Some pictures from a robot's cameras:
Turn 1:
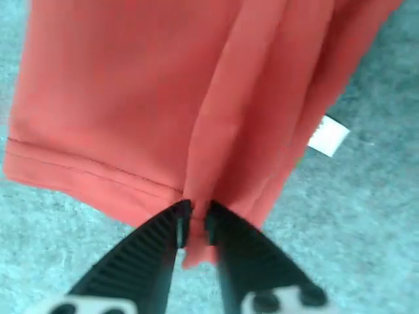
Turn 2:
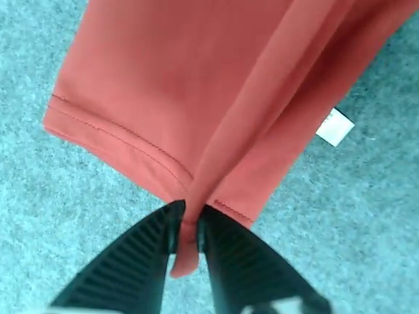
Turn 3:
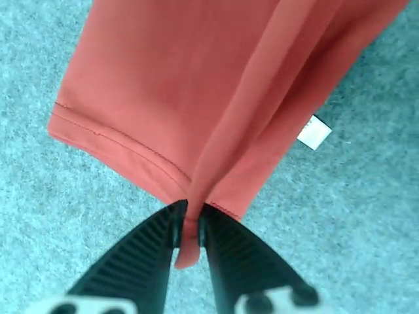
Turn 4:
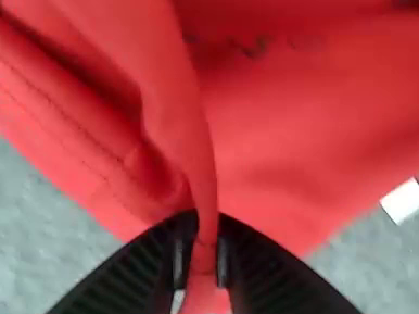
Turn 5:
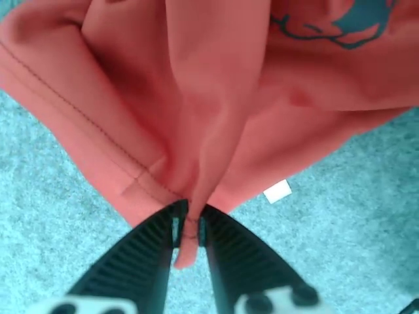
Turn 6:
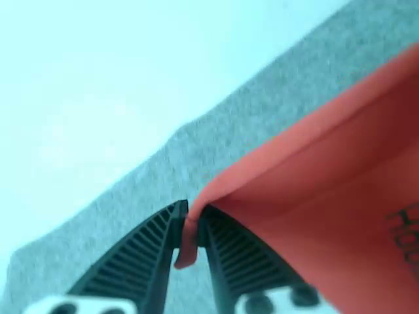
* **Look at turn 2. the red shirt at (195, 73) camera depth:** 159 mm
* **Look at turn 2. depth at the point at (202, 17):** 151 mm
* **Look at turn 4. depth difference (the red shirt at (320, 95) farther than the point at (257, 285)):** 50 mm
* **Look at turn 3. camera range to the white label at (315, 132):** 162 mm
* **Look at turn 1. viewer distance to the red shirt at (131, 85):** 130 mm
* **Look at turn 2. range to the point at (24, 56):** 190 mm
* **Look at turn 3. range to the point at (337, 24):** 133 mm
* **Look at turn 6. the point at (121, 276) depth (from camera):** 86 mm
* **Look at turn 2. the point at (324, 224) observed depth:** 181 mm
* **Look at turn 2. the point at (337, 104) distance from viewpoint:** 162 mm
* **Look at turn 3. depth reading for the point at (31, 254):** 230 mm
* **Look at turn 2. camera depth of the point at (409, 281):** 179 mm
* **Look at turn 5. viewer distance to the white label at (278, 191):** 175 mm
